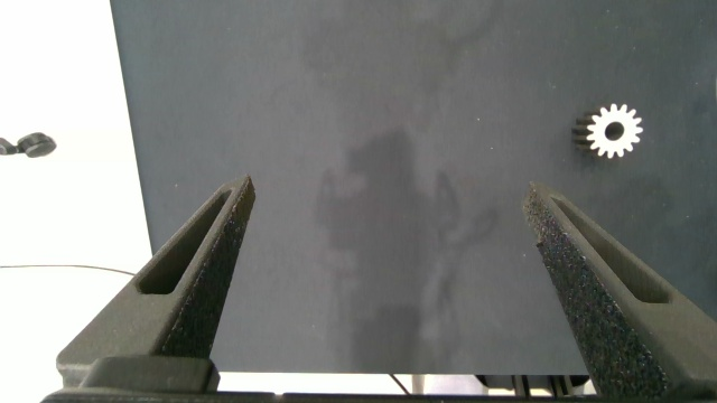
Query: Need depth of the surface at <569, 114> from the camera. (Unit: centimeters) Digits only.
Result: 30.9
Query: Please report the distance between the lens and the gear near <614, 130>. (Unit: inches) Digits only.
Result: 11.4
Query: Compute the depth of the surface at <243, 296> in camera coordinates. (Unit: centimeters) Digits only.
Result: 36.8
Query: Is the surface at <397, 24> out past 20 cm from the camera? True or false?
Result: True.
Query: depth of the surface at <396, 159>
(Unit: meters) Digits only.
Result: 0.329
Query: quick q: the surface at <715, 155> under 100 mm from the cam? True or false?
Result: False.
